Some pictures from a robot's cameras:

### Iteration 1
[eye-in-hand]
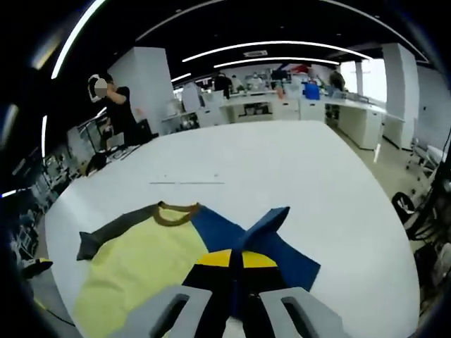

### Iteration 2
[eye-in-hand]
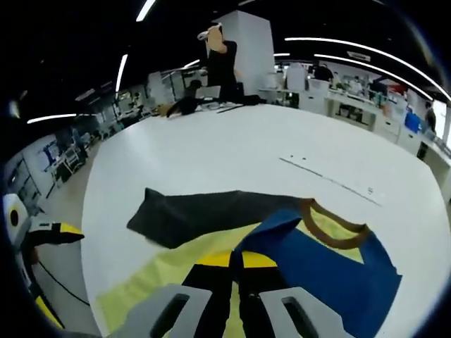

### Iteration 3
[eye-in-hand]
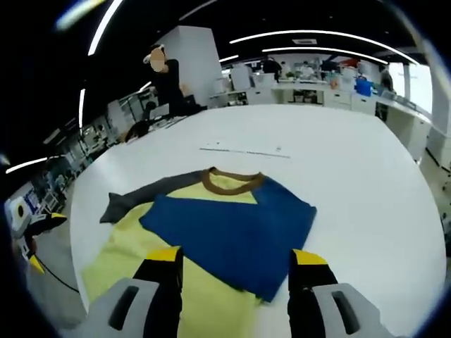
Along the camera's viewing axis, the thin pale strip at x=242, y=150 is 41 cm out.
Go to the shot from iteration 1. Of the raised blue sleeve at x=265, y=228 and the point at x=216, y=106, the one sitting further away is the point at x=216, y=106.
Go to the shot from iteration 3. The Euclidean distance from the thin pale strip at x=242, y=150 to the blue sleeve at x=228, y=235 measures 26 cm.
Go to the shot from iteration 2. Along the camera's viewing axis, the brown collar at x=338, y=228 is 19 cm out.
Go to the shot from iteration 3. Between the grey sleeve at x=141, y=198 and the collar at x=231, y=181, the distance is 24 cm.
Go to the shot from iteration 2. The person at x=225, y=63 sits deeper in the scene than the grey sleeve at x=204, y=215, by 92 cm.
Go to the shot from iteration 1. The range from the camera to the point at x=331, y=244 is 20 cm.
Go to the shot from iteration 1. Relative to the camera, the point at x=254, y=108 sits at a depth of 447 cm.
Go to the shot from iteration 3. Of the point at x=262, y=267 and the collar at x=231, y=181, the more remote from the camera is the collar at x=231, y=181.
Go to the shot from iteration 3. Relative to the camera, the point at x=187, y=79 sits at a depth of 229 cm.
